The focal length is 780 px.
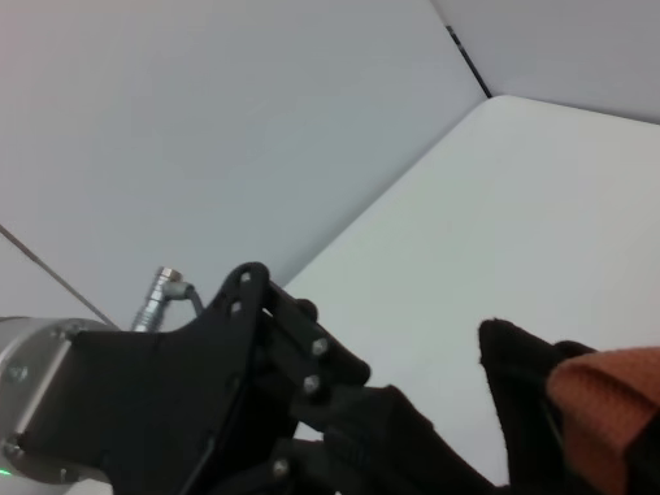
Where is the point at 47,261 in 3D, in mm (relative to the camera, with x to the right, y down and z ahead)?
(-229, 12, 645)

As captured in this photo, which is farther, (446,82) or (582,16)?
(446,82)

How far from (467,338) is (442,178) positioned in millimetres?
209

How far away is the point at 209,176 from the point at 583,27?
322 mm

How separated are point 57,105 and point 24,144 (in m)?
0.04

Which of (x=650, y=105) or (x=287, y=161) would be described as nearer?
(x=650, y=105)

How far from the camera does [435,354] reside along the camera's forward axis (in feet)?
1.78

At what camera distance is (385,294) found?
0.63 metres

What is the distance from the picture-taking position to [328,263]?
0.71 meters

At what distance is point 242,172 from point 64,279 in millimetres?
174

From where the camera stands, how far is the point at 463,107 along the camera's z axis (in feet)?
2.52

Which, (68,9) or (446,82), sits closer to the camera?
(68,9)

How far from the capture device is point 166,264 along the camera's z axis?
0.69 metres

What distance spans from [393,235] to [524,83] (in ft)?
0.59

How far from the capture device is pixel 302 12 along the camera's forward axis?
0.67 m

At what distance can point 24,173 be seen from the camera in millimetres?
616

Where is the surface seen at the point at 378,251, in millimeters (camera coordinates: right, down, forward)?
(42, 3, 676)

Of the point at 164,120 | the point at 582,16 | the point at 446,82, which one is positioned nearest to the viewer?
the point at 582,16

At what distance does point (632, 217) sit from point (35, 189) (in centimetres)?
44.4

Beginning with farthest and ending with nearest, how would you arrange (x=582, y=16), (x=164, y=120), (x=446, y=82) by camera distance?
1. (x=446, y=82)
2. (x=164, y=120)
3. (x=582, y=16)

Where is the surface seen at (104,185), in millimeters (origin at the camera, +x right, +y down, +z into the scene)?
(-183, -51, 645)

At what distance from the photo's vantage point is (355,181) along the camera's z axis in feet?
2.44

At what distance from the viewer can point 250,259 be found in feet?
2.37
